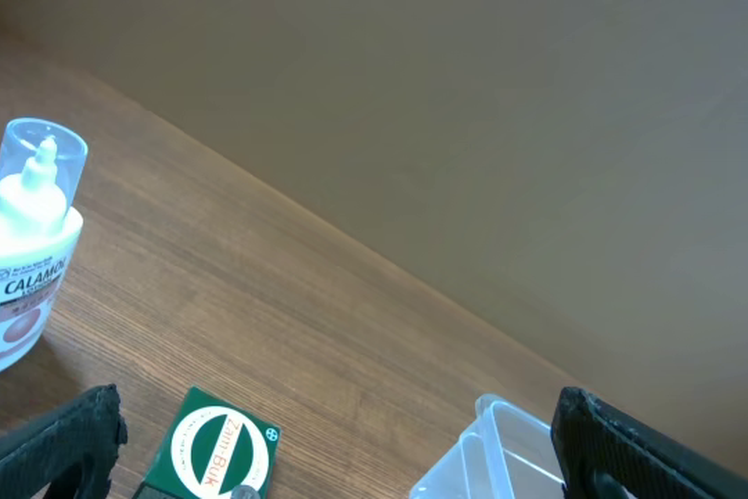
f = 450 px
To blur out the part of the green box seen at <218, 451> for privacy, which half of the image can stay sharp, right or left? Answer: right
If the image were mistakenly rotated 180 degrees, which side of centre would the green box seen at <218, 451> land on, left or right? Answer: right
